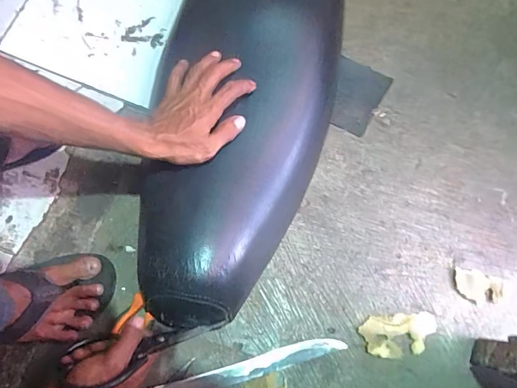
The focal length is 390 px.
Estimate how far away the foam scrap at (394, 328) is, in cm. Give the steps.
Edge pixels: (357, 332), (437, 325)
Physical span: about 12.0 cm
Apparent span = sqrt((437 - 357)^2 + (332 - 325)^2) = 80 px
Depth = focal length * physical span / apparent span = 390 * 12.0 / 80 = 58.5 cm
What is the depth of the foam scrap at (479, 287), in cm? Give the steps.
Edge pixels: (452, 278), (504, 296)
Physical span: about 8.4 cm
Apparent span = sqrt((504 - 452)^2 + (296 - 278)^2) = 55 px
Depth = focal length * physical span / apparent span = 390 * 8.4 / 55 = 59.6 cm
